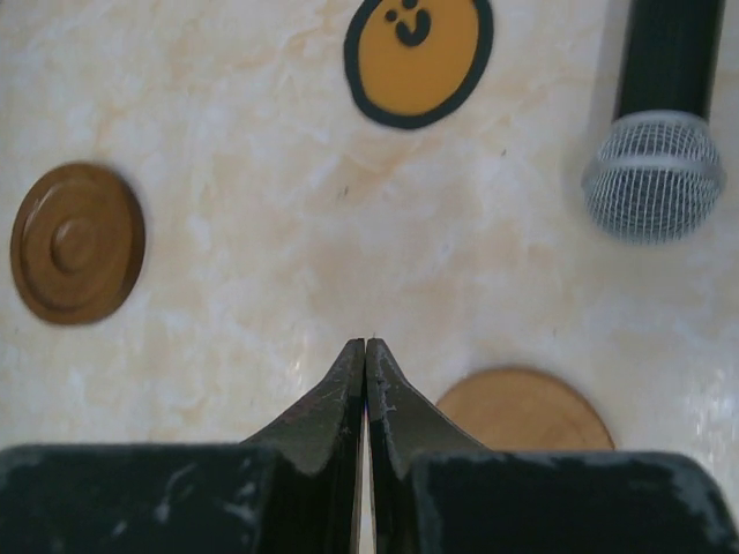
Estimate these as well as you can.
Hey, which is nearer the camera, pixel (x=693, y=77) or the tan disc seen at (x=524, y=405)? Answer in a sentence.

Of pixel (x=693, y=77) and the tan disc seen at (x=524, y=405), the camera is closer to pixel (x=693, y=77).

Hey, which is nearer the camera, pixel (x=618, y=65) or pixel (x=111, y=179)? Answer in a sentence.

Of pixel (x=618, y=65) and pixel (x=111, y=179), the camera is closer to pixel (x=618, y=65).

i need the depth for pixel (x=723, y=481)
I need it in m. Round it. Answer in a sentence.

From the look of it, pixel (x=723, y=481) is 0.20 metres from the camera.

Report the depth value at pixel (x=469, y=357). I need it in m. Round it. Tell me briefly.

Pixel (x=469, y=357) appears at a camera distance of 0.24 metres.

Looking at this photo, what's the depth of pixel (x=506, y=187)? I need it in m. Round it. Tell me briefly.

Pixel (x=506, y=187) has a depth from the camera of 0.25 metres.

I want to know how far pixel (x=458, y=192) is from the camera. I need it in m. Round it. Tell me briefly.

Along the camera's viewing axis, pixel (x=458, y=192) is 0.25 metres out.

